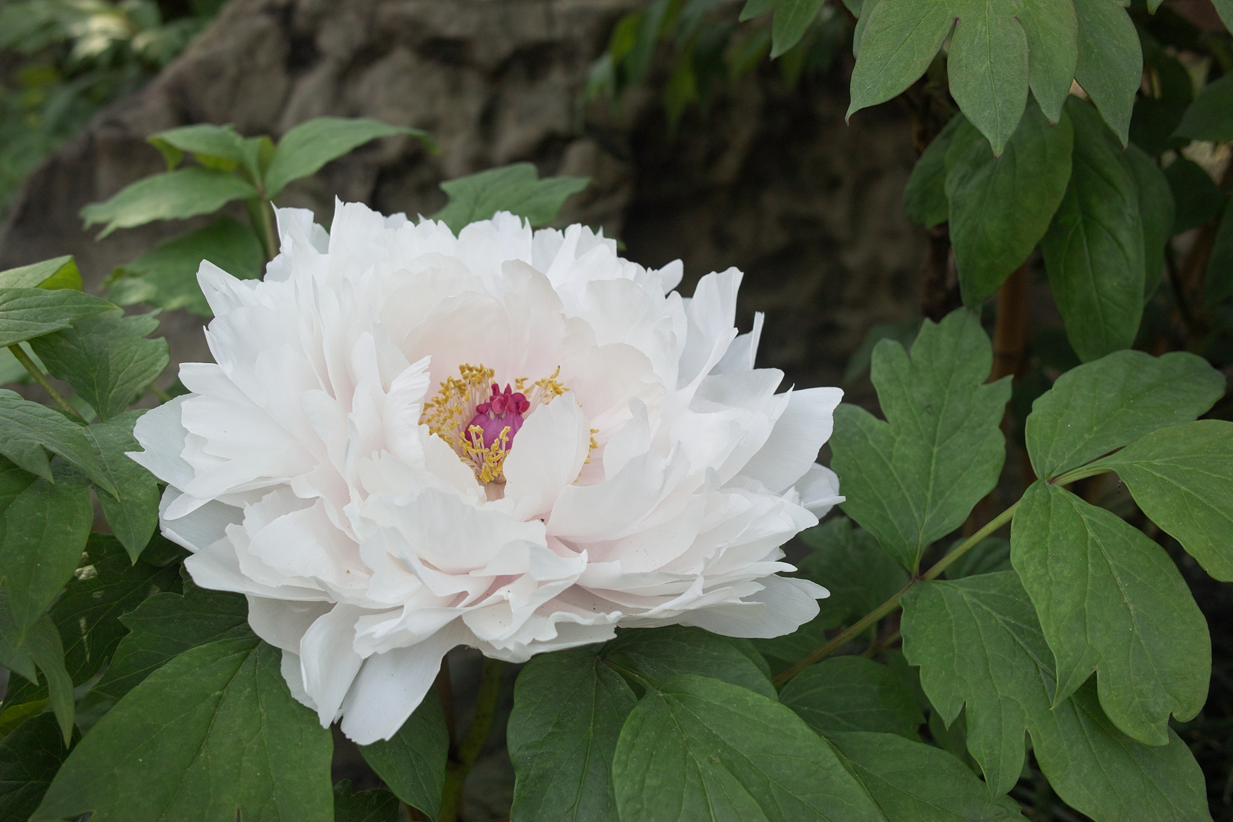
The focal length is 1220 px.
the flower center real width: 0.036 metres
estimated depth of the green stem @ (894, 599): 0.319 metres
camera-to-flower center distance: 0.329 metres
